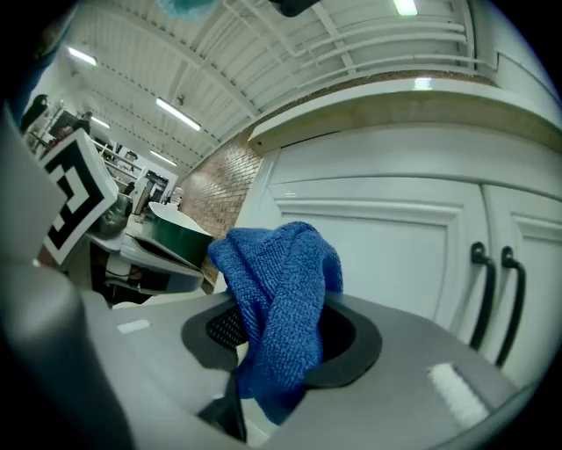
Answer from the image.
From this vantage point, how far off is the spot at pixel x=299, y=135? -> That's 214 mm.
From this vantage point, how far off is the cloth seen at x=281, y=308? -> That's 61 mm.
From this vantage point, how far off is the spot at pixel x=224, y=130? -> That's 2750 mm.
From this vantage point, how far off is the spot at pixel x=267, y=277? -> That's 73 mm.
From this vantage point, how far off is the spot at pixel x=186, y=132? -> That's 2913 mm.
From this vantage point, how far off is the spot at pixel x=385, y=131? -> That's 131 mm.
